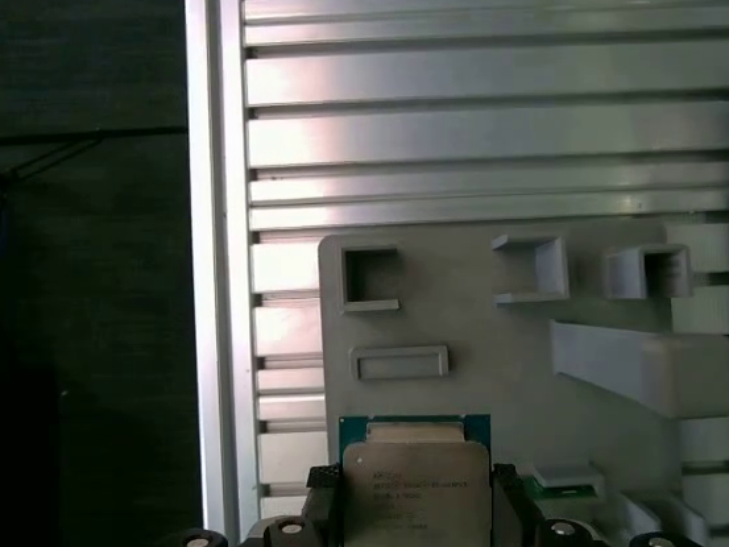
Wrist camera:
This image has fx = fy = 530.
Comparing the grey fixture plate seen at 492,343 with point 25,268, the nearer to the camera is the grey fixture plate seen at 492,343.
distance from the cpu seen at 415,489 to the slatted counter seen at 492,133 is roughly 247 millimeters
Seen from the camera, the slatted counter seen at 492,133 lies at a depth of 333 millimeters.
